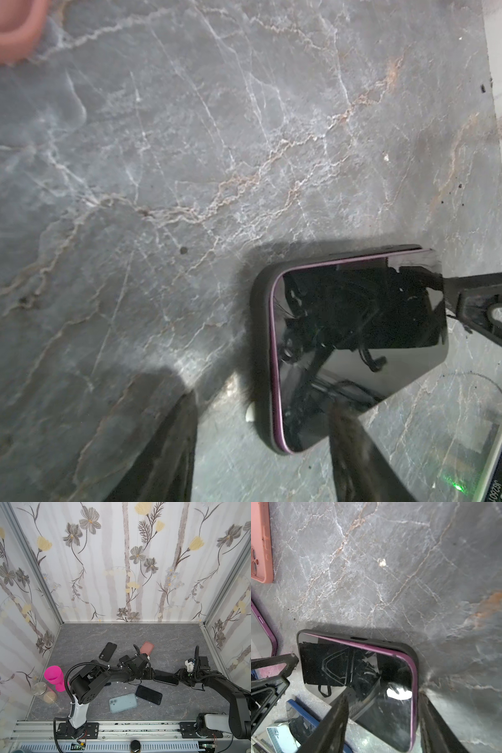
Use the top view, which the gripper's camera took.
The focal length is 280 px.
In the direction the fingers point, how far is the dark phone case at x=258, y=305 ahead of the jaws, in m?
about 0.030 m
